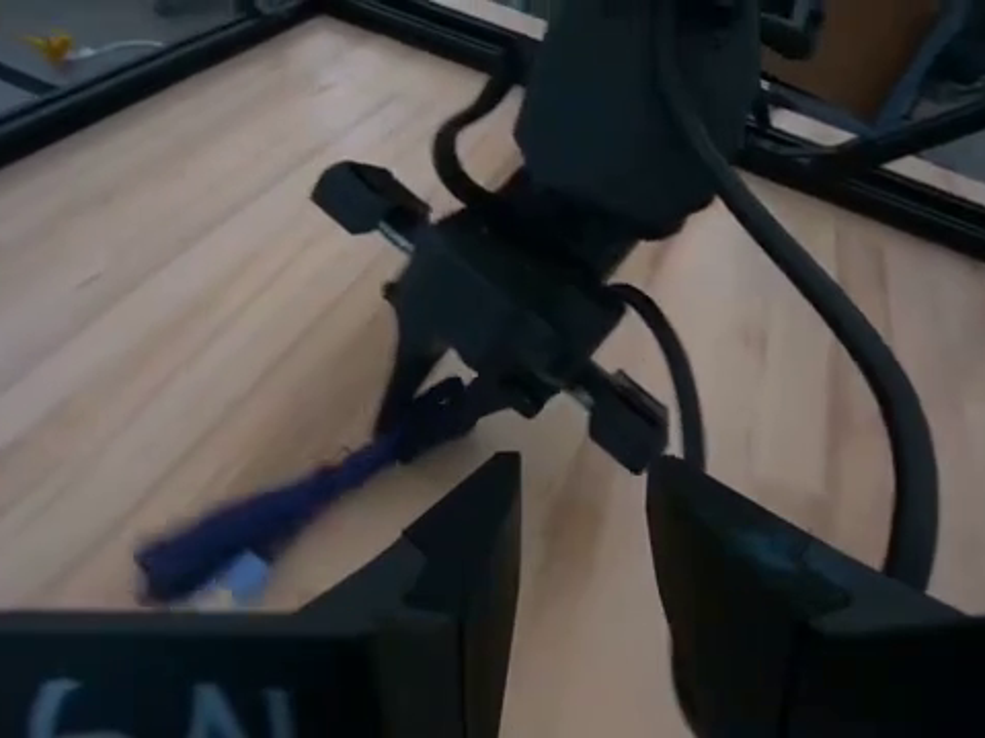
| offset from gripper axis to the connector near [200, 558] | left 14.5 cm, then down 10.5 cm |
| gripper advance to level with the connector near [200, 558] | 12.9 cm |
